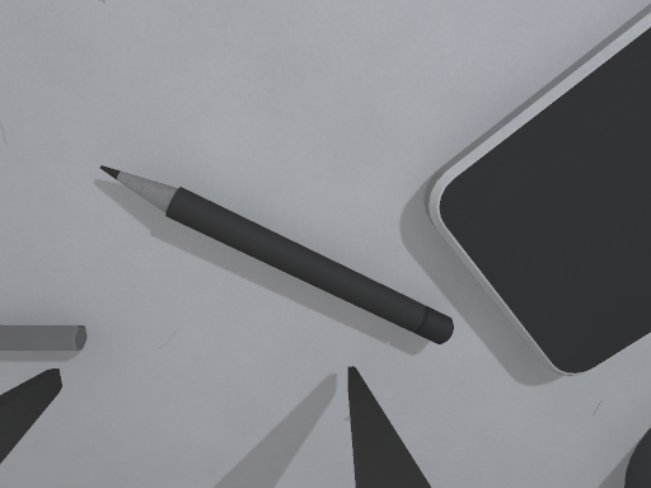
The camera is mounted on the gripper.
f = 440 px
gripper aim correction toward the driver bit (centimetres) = 3.9 left, 1.3 up
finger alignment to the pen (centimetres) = 2.4 right, 3.5 up
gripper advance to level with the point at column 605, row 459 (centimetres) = 0.8
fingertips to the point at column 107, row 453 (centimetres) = 4.5
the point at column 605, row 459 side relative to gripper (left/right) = right
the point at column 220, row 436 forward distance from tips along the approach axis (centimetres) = 0.6
